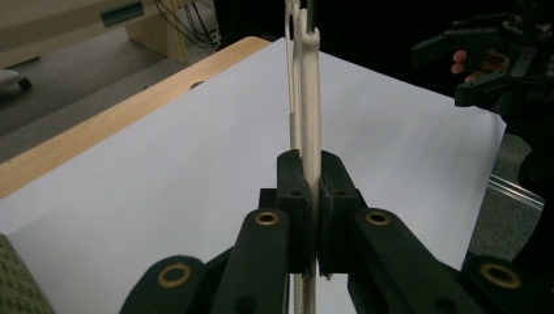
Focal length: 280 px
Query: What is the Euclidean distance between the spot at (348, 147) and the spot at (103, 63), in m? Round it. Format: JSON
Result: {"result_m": 1.81}
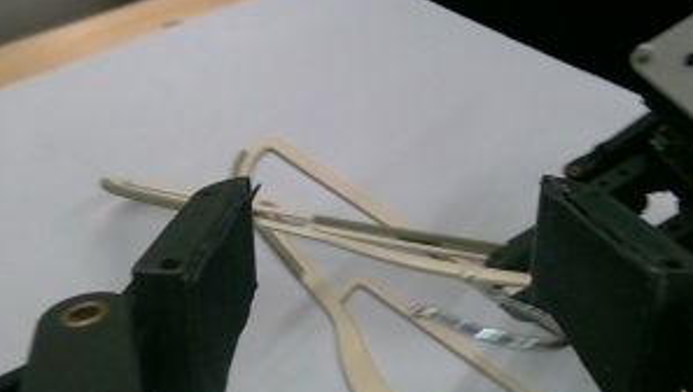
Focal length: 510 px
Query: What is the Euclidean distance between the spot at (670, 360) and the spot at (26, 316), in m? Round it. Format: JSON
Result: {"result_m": 0.31}
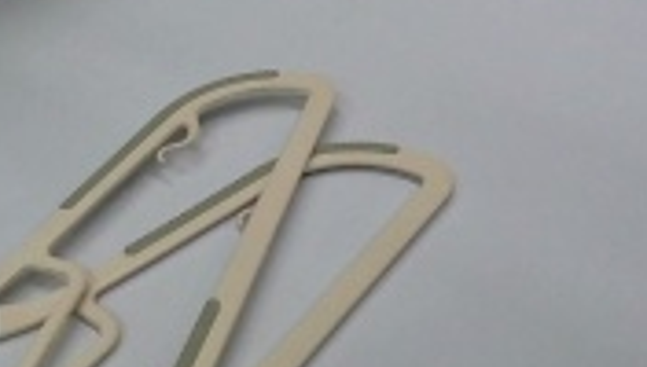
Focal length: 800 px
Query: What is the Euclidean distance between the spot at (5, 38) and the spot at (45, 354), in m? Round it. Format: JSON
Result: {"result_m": 0.22}
